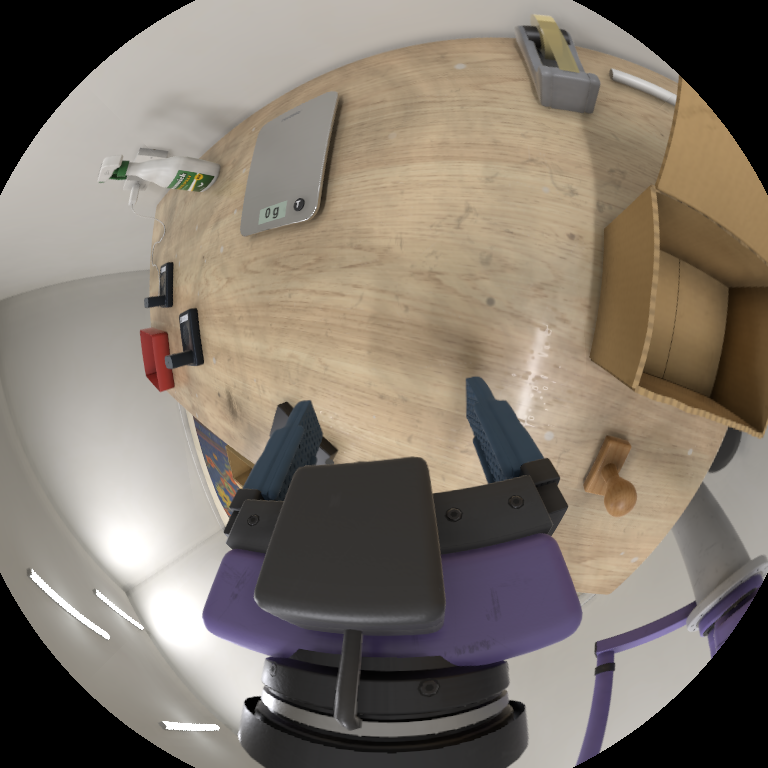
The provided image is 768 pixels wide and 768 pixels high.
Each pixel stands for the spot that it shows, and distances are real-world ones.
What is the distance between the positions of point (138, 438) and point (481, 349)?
13.618 feet

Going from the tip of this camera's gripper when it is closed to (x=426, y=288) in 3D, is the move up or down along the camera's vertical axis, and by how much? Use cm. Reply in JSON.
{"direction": "up", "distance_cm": 10.7}

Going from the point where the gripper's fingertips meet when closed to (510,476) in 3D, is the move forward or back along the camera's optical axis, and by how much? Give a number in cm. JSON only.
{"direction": "back", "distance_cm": 7.6}

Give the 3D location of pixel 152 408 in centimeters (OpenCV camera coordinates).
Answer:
(-319.6, 33.8, 253.5)

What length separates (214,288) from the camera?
40.6 centimetres

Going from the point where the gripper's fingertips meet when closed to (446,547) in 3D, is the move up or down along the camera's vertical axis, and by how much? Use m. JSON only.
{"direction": "down", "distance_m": 0.025}

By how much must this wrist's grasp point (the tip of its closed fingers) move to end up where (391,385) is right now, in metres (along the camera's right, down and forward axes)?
(0.005, -0.013, 0.123)

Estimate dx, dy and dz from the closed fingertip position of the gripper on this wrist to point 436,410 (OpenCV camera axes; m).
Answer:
(0.051, 0.012, 0.106)

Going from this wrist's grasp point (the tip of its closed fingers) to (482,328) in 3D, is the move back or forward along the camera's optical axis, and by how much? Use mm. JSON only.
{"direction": "forward", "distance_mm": 62}

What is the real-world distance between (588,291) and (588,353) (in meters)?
0.055

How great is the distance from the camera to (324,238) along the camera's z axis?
26.9 cm

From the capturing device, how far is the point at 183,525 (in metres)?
3.058

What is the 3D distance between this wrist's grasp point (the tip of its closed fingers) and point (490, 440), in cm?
7.2

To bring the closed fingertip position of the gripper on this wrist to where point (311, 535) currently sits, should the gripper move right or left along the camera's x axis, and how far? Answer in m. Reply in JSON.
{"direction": "left", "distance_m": 0.017}

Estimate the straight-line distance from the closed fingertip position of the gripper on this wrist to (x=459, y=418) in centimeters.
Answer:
12.2

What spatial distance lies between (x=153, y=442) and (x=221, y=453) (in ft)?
4.261

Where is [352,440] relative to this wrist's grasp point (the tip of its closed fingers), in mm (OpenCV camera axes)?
(-45, 59, 172)

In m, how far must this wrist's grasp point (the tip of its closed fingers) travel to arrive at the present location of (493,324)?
0.130

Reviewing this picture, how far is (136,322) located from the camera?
2105 millimetres

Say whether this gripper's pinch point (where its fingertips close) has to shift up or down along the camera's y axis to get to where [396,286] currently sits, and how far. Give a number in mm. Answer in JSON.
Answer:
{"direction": "up", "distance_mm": 113}
